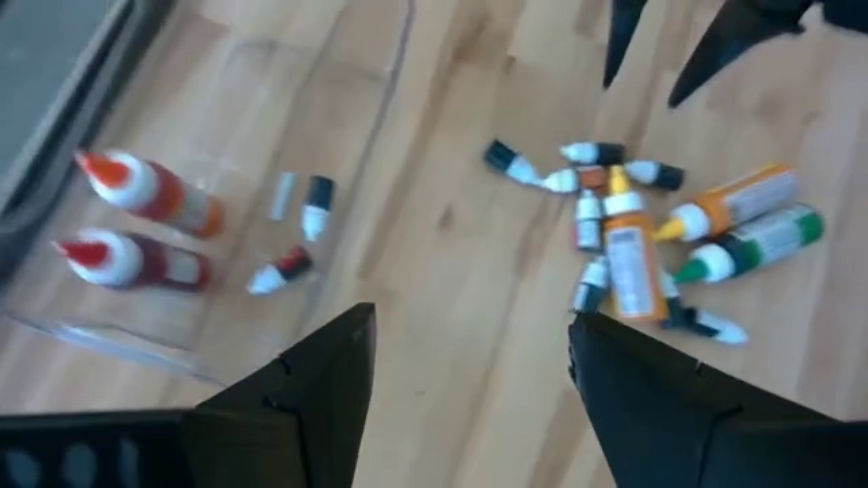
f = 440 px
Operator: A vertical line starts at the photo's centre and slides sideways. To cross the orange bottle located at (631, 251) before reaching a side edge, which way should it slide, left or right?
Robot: right
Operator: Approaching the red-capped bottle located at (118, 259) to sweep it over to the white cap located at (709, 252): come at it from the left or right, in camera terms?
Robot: left
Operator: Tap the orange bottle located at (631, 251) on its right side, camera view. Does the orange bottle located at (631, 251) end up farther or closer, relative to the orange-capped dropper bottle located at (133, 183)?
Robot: closer
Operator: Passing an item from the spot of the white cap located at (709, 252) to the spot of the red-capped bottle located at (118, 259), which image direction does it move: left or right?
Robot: left
